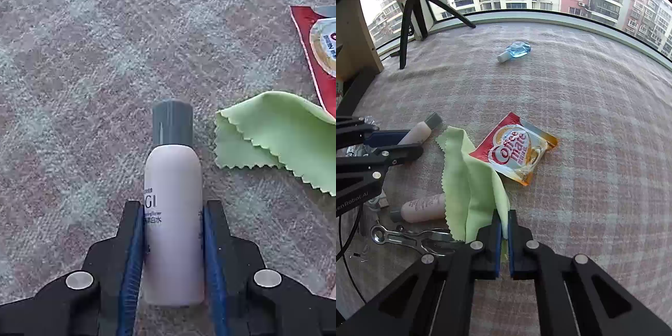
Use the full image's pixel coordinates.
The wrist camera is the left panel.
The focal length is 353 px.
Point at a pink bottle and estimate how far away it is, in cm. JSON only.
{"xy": [173, 225], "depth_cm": 11.6}
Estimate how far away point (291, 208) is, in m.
0.139
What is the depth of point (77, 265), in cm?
13.1
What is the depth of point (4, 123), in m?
0.152
